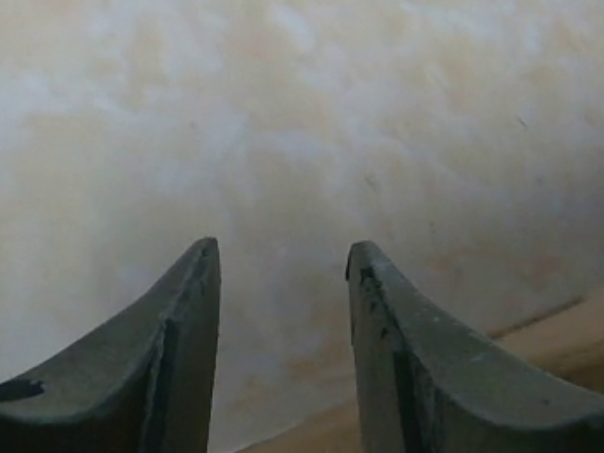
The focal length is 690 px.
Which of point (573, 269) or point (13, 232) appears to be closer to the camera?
point (13, 232)

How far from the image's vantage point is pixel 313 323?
0.270 m

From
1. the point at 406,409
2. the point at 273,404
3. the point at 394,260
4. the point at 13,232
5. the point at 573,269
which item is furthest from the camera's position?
the point at 573,269

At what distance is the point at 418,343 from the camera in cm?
9.2

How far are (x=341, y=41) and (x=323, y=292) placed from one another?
11.6 cm

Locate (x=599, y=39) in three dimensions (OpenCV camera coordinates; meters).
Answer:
(0.177, -0.111, 0.402)

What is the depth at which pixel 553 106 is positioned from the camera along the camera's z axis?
1.208 feet

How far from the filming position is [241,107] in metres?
0.277

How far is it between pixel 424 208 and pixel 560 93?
0.413 ft

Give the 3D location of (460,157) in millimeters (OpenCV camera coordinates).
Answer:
(76, -33, 327)

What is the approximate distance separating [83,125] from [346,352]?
132 millimetres

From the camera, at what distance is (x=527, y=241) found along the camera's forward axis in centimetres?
33.5

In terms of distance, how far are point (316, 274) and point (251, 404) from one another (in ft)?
0.184

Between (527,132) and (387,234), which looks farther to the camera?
(527,132)

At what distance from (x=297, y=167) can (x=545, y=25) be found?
0.634 feet

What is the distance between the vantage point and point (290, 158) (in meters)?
0.283

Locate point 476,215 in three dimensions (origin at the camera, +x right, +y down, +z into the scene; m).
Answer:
(0.081, -0.006, 0.323)

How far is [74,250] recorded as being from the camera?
0.767 feet

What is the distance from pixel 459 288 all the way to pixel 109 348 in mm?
238

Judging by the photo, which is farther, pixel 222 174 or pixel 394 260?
pixel 394 260

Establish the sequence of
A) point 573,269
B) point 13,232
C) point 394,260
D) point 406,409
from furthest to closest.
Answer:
point 573,269
point 394,260
point 13,232
point 406,409

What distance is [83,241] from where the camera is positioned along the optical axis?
0.773 ft

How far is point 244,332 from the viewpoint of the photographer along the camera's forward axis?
25.6 centimetres
